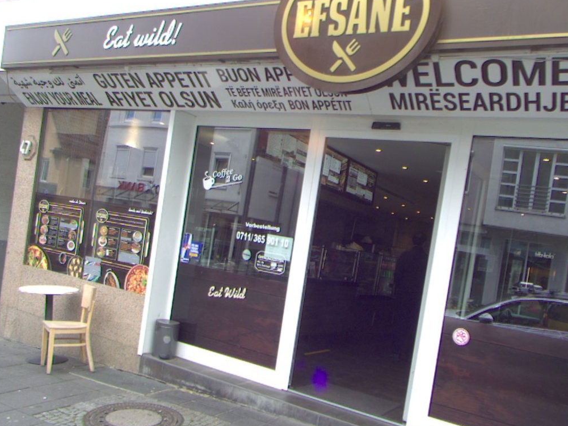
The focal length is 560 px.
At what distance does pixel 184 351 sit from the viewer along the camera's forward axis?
18.8 ft

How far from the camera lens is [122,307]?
5899mm

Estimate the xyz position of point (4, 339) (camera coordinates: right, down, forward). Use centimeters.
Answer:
(-344, 151, 685)

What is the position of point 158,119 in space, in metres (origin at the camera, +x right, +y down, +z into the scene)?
(-1.48, -1.05, 6.81)

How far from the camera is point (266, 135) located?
6001 mm

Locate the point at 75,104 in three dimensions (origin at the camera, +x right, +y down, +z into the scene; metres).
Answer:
(-2.36, -1.17, 6.57)

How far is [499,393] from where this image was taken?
4.11m

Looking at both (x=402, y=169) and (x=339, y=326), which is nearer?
(x=402, y=169)

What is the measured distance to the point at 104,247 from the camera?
20.3 ft

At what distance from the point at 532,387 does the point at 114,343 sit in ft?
13.5

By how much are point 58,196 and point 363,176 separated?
13.4 ft

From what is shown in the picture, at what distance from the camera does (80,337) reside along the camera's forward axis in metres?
6.00

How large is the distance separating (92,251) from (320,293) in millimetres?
3214

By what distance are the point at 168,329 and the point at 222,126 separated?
2.06m

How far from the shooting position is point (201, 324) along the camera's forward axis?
5670mm

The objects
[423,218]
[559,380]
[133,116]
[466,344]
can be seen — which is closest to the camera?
[559,380]

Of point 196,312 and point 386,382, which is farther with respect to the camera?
point 386,382

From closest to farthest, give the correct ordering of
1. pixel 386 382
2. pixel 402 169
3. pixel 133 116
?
pixel 386 382
pixel 133 116
pixel 402 169

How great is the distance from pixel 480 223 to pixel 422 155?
145 centimetres

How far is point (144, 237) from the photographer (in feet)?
19.2

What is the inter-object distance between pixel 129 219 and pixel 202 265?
0.90 m

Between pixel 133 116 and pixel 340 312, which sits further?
pixel 340 312

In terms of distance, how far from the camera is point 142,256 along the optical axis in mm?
5822
